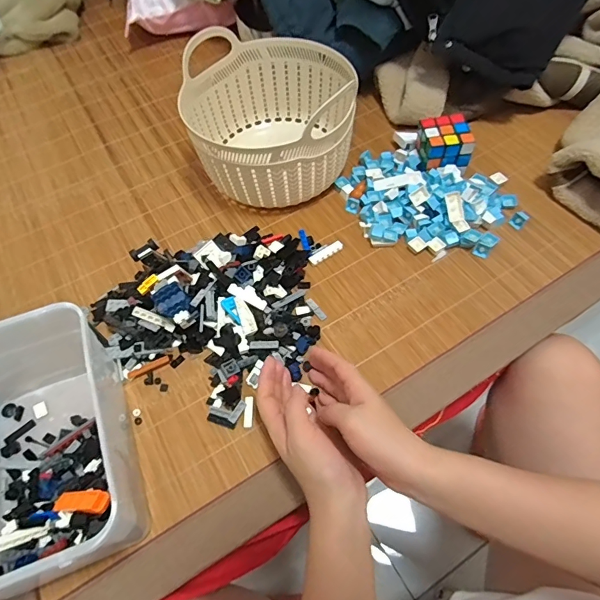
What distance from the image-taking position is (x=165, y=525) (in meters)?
0.41

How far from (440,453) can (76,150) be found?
697 millimetres

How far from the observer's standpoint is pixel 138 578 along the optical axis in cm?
38.8

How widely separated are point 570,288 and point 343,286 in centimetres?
26.7

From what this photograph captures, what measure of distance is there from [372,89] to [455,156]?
23.6 centimetres

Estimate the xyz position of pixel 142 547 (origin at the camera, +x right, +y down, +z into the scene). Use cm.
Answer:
(-14.7, 23.1, 39.9)

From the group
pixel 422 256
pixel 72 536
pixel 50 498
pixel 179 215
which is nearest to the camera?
pixel 72 536

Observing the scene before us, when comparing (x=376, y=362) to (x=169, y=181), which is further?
(x=169, y=181)

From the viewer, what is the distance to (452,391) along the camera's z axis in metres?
0.47

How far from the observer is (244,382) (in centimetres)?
47.3

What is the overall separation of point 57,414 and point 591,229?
0.68 meters

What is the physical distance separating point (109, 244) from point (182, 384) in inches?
9.51

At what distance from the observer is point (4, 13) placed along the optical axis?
81.3 cm

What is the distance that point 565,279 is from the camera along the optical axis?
1.683 feet

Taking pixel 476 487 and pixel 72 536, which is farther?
pixel 72 536

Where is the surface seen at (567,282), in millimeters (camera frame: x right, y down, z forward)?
(320, -21, 511)

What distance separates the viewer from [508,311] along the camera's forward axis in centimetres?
49.7

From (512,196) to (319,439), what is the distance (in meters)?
0.44

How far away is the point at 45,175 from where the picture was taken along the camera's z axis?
0.67 meters

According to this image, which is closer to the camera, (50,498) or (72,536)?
(72,536)

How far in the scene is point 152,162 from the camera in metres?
0.67

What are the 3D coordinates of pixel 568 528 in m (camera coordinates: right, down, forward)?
(0.205, 0.174, 0.326)

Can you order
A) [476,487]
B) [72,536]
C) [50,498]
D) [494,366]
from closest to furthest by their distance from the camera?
[476,487]
[72,536]
[50,498]
[494,366]
